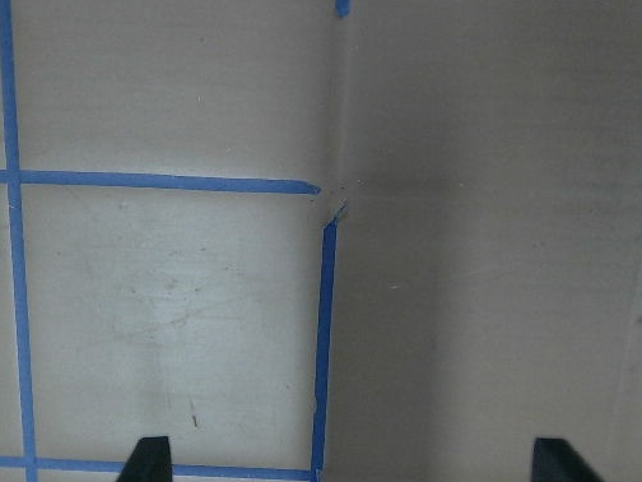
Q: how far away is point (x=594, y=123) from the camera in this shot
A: 440 millimetres
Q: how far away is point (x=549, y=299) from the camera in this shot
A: 468 millimetres
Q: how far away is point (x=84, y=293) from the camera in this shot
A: 456 millimetres
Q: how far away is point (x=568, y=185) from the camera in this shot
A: 449 millimetres
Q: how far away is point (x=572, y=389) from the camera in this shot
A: 485 millimetres
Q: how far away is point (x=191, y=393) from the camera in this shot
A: 476 millimetres
